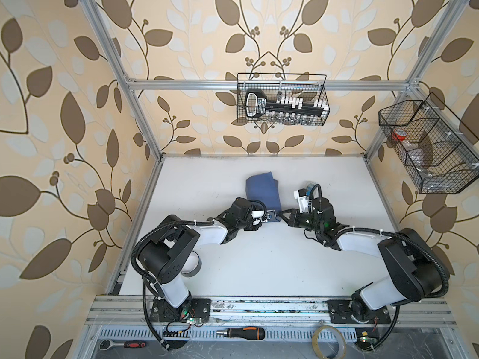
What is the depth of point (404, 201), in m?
0.99
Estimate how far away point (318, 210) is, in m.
0.70
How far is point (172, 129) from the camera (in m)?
1.13
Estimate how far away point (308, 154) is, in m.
1.26
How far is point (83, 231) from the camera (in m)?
0.73
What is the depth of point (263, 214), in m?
0.79
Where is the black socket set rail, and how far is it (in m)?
(257, 103), 0.850 m
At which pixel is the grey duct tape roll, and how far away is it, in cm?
(193, 266), 81.0 cm
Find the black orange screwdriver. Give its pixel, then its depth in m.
(251, 333), 0.690 m
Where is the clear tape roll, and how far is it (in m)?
(316, 334), 0.712 m
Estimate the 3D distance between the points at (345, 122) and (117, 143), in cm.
104.8
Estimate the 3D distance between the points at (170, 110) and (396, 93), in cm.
102.9
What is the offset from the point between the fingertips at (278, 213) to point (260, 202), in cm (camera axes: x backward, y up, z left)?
7.9, 5.1, 7.5
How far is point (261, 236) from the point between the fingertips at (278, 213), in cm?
13.1
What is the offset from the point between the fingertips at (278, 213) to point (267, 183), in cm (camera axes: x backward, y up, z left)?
-13.1, 11.6, 3.3
